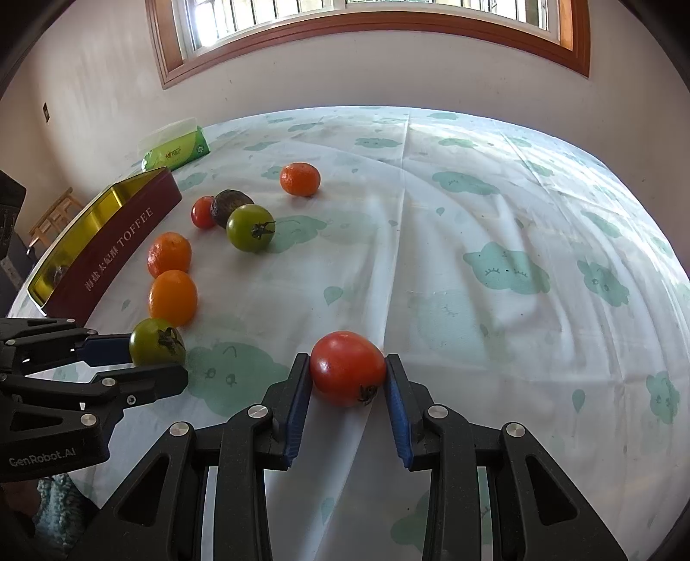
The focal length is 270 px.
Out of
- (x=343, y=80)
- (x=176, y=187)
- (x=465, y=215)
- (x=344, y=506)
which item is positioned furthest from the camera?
(x=343, y=80)

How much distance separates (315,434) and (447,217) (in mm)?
182

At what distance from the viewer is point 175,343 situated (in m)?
0.121

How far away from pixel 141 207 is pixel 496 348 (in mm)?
354

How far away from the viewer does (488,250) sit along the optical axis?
0.565ft

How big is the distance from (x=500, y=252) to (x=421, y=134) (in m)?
0.276

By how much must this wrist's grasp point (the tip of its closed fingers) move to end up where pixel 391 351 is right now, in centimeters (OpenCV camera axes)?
(2.2, -0.6, 0.5)

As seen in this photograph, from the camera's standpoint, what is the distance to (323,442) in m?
0.108

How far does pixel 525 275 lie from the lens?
0.155 metres

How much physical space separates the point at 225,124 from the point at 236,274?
618 mm

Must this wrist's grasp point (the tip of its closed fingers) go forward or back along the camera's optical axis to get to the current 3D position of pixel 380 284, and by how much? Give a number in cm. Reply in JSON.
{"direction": "forward", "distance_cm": 3.4}

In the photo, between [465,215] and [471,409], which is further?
[465,215]

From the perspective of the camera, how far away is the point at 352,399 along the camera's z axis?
103mm

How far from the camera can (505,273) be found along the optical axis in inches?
6.20

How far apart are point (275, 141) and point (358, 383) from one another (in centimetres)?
41.2

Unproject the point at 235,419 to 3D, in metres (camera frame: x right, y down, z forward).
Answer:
(-0.035, 0.040, 0.072)

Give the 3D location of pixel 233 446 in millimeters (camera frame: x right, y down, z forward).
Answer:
(-32, 43, 61)

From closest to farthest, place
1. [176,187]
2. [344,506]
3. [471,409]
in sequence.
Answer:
[344,506]
[471,409]
[176,187]

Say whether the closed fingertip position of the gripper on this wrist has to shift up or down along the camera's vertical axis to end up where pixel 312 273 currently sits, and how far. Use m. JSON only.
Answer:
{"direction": "up", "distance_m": 0.049}

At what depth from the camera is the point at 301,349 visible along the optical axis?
0.140 meters

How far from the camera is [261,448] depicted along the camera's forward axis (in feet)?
0.218

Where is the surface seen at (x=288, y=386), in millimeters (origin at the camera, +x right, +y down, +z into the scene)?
(-22, 35, 93)

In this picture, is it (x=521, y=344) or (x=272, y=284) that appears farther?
(x=272, y=284)

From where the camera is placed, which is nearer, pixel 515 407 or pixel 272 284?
pixel 515 407

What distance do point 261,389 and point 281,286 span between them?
70 millimetres

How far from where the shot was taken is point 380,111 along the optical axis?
1.505 feet

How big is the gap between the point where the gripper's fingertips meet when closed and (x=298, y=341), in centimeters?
3.3
